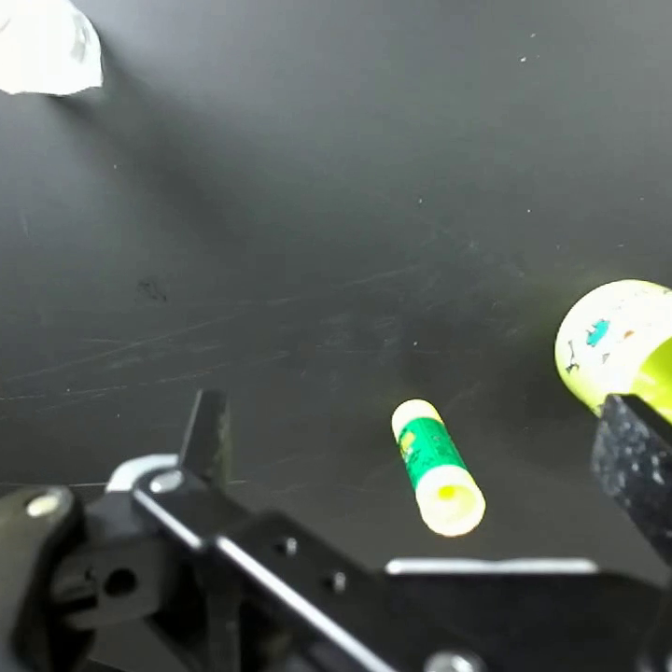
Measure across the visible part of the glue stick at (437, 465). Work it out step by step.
Real size ~ 2.8 cm
Endpoints: (411, 480), (459, 455)
Size in pixels = sqrt((459 - 411)**2 + (480 - 455)**2) = 54 px
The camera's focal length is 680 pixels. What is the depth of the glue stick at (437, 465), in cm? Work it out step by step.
Depth = focal length * real size / size in pixels = 680 * 2.8 / 54 = 35.3 cm
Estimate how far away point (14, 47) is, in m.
0.303
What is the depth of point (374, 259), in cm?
41.8
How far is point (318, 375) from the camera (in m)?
0.438
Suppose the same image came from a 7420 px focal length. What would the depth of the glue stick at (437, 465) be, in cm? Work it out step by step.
Depth = focal length * real size / size in pixels = 7420 * 2.8 / 54 = 384.7 cm
